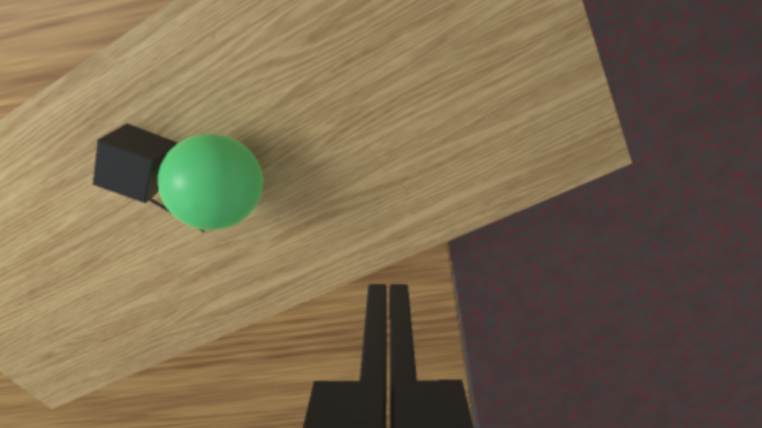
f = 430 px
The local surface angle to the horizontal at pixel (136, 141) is 90 deg.
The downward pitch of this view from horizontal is 60 deg.
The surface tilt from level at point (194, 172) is 37 deg.
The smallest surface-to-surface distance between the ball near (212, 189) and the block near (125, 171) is 7 mm.
